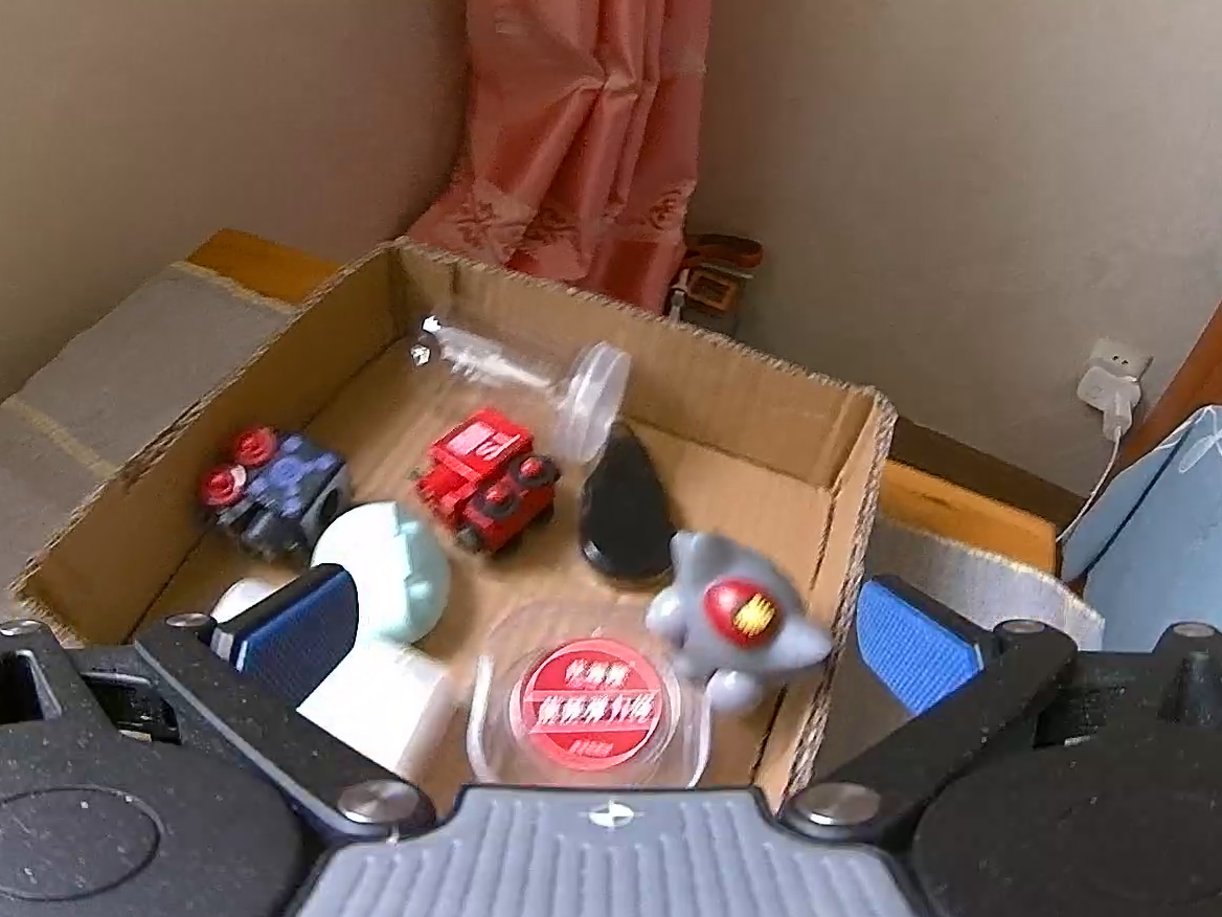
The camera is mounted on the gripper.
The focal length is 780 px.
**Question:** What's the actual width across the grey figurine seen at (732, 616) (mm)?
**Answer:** 37

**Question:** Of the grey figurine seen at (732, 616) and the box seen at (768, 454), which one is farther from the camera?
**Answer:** box

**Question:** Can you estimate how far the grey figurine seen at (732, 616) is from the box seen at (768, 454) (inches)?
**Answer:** 6.7

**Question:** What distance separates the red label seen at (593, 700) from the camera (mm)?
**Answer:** 230

